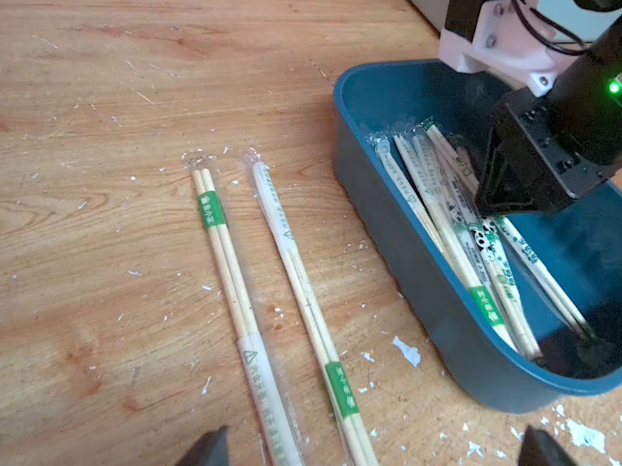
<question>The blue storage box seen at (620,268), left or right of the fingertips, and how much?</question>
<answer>Around 175 mm right.</answer>
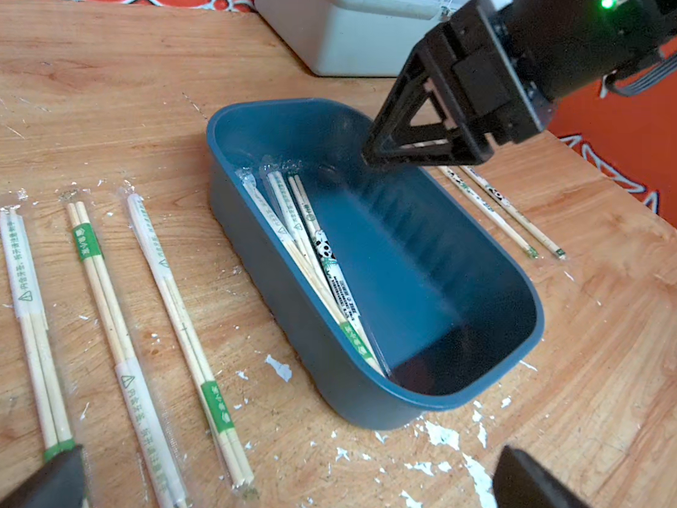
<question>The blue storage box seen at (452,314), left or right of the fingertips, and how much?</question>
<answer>Around 131 mm right.</answer>
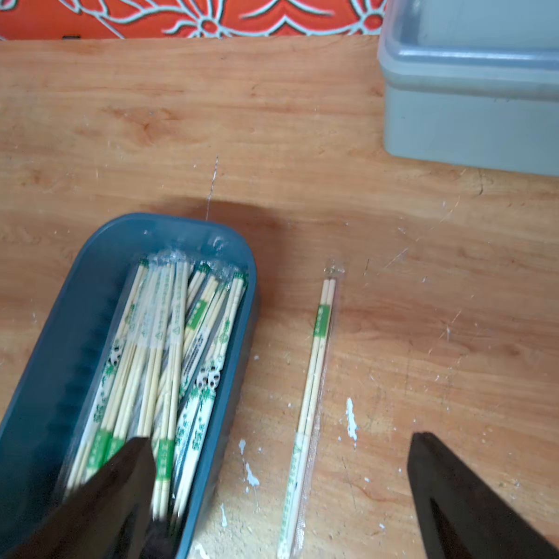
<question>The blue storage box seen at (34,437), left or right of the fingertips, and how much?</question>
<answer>Around 199 mm left.</answer>
